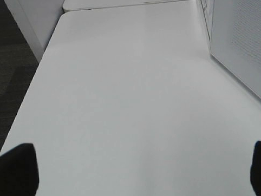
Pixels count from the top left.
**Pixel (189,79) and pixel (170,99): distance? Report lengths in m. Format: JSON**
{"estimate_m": 0.061}

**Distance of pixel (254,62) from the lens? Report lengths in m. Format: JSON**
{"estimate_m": 0.404}

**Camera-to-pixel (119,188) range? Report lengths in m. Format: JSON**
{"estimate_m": 0.371}

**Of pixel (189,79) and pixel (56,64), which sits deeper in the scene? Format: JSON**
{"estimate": "pixel (56,64)"}

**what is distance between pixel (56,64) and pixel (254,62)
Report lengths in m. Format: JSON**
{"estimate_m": 0.389}

